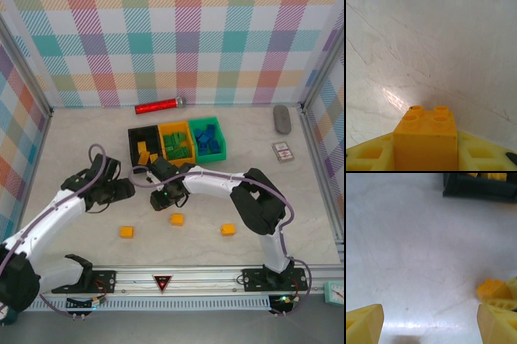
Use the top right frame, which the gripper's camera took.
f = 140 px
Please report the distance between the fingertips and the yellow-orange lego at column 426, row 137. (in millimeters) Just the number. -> 27
